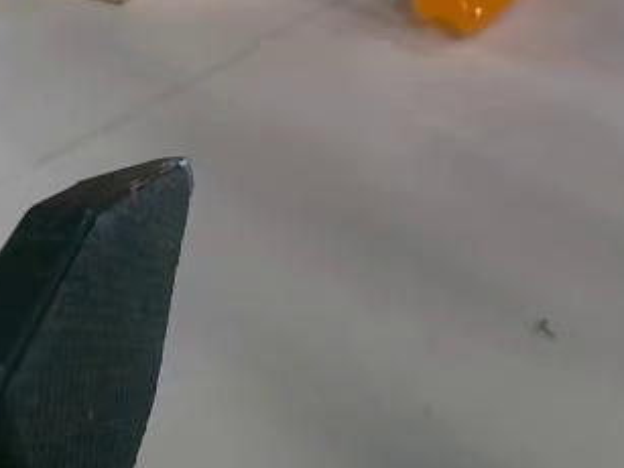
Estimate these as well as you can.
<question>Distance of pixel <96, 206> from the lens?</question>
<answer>Close to 3.1 inches.</answer>
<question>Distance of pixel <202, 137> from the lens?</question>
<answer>Close to 12.4 inches.</answer>
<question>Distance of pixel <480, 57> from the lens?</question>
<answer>Close to 13.8 inches.</answer>
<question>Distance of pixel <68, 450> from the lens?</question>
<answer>Close to 2.8 inches.</answer>
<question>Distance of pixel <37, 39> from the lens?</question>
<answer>Close to 14.9 inches.</answer>
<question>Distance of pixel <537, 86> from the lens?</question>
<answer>Close to 13.0 inches.</answer>
